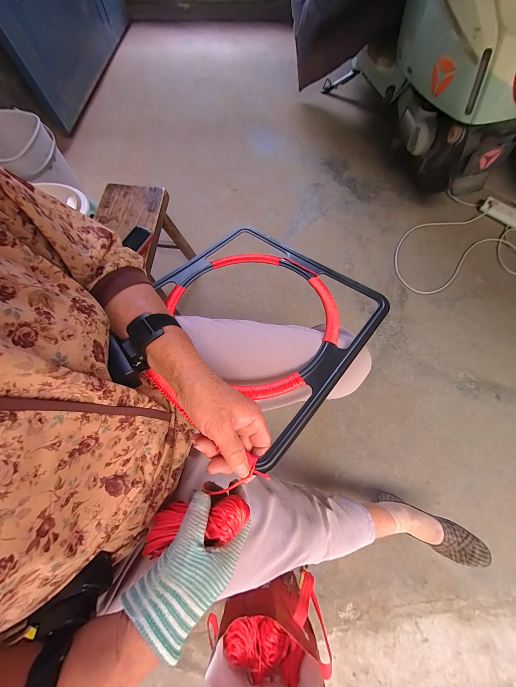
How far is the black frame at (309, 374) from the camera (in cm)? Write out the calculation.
Edges: (154, 281), (272, 468)
Physical span ~ 35.5 cm
Span in the image = sqrt((272 - 154)**2 + (468 - 281)**2) = 221 px
Focal length ~ 220 px
Depth = focal length * physical span / span in the image = 220 * 35.5 / 221 = 35.3 cm
